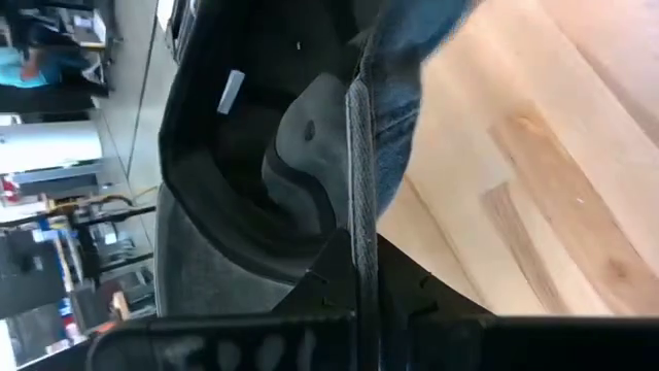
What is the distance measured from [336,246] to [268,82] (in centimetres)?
14.5

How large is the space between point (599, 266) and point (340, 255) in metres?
0.274

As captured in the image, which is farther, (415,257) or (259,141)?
(415,257)

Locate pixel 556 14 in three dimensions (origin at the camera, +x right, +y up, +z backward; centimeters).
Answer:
(16.7, 12.9, -24.5)

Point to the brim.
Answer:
(354, 155)

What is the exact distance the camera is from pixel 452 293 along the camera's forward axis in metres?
0.067

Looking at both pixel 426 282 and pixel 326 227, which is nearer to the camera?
pixel 426 282

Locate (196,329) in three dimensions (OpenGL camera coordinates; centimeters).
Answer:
(-1.5, -1.5, -3.5)

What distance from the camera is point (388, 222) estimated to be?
0.402m

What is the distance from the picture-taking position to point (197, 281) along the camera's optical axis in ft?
0.594

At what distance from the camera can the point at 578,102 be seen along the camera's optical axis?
0.810ft

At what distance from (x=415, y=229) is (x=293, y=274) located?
24.6 cm

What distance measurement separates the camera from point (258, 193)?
0.199 meters

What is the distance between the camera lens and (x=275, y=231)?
0.183 m

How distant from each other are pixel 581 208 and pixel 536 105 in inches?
3.48

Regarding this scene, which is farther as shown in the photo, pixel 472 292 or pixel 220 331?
pixel 472 292

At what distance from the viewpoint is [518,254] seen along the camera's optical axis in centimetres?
30.1

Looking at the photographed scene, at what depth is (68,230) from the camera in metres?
2.023
